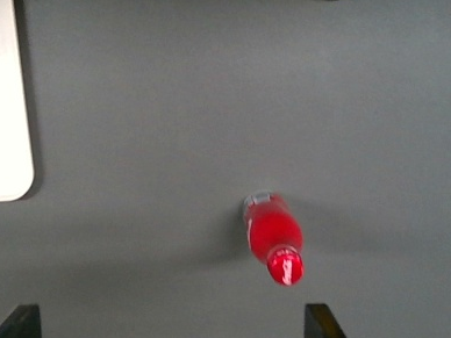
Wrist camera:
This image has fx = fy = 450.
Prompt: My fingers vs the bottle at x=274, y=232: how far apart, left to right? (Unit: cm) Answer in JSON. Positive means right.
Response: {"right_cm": 8.0}

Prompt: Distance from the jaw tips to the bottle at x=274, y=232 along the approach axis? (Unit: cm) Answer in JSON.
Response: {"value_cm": 24.9}

